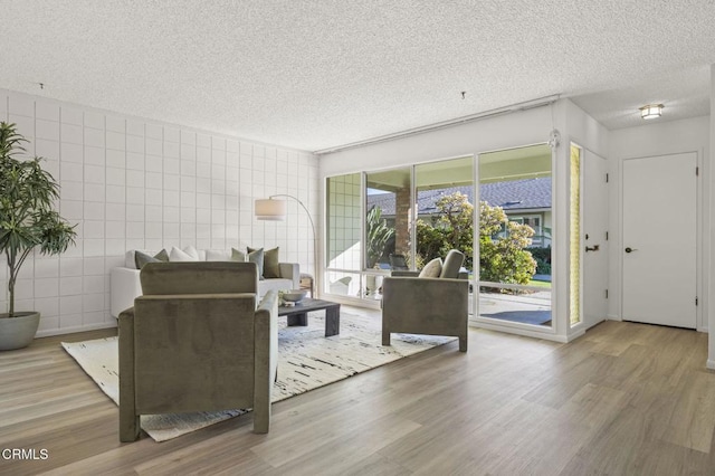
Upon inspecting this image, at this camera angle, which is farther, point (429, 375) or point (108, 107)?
point (108, 107)

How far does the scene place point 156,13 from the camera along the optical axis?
2.55 m

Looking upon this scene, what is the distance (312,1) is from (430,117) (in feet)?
8.76

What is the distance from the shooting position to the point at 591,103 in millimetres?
4289

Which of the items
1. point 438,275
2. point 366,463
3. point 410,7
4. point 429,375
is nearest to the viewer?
point 366,463

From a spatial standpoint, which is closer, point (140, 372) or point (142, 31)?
point (140, 372)

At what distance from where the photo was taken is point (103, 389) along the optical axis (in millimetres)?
2695

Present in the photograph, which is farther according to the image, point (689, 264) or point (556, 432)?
point (689, 264)

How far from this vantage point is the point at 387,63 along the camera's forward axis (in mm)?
3268

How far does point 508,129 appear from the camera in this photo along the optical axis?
4.54m

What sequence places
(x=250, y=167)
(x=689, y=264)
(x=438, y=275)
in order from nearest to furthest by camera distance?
(x=438, y=275)
(x=689, y=264)
(x=250, y=167)

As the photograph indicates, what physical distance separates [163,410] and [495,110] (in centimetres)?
425

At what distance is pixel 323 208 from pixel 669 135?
4909mm

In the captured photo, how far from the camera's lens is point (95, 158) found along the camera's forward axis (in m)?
4.54

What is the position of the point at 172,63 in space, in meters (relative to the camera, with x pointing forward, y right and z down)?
(3.28, -1.53, -1.45)

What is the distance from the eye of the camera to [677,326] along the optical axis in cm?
479

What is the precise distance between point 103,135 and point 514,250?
195 inches

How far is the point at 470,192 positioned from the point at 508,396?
282cm

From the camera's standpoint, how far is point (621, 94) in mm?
4012

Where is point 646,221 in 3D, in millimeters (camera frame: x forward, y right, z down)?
(5020, 3668, -206)

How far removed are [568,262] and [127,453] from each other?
4047 mm

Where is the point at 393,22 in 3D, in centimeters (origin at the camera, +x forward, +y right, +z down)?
(264, 24, -144)

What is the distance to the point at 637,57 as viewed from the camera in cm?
314
